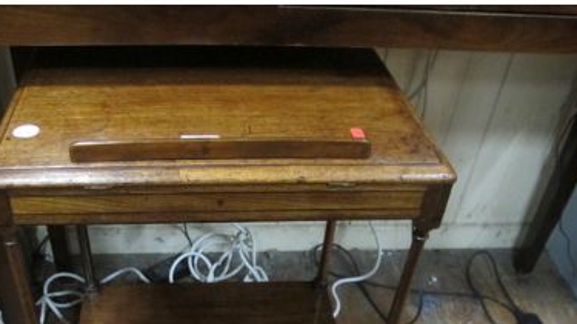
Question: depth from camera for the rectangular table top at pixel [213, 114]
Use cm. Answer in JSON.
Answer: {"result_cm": 101.9}

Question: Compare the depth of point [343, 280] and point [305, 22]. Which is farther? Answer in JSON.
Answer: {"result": "point [343, 280]"}

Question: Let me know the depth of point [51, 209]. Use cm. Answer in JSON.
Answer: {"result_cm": 97.3}

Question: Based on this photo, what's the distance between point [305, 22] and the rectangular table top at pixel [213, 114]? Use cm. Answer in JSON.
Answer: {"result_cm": 15.1}

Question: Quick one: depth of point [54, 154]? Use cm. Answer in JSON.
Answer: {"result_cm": 96.6}

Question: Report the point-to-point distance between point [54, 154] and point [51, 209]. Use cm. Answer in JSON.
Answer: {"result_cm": 6.0}

